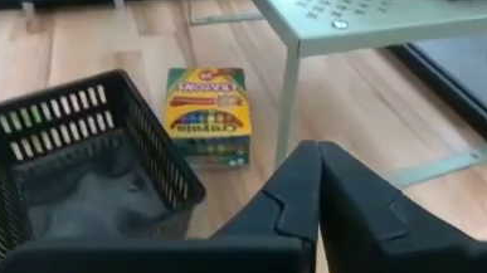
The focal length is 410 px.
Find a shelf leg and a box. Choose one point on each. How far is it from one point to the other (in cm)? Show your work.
Shelf leg: at (415, 174), depth ≈ 35.3 cm
Box: at (208, 122), depth ≈ 34.2 cm
Gap across the image ≈ 18.3 cm
Depth gap = 35.3 − 34.2 = 1.1 cm
Straight-line distance = √(gap across the image² + depth gap²) = √(18.3² + 1.1²) = 18.3 cm
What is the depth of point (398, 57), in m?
0.51
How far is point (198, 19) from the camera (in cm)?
54.0
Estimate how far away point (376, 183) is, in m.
0.08
